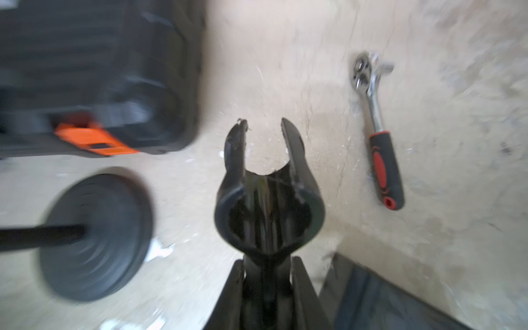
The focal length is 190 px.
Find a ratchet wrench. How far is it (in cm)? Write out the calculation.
Pixel: (369, 68)
Edge pixels: (371, 53), (382, 201)
Apparent span = √((382 − 371)² + (201 − 53)²) = 148 px
Real span ≈ 14.0 cm
Depth = focal length × real span / apparent span = 190 × 14.0 / 148 = 18.0 cm
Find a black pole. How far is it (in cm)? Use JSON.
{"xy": [54, 234], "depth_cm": 14.4}
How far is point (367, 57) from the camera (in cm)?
19.1
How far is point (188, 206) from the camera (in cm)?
19.2
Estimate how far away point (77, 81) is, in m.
0.15
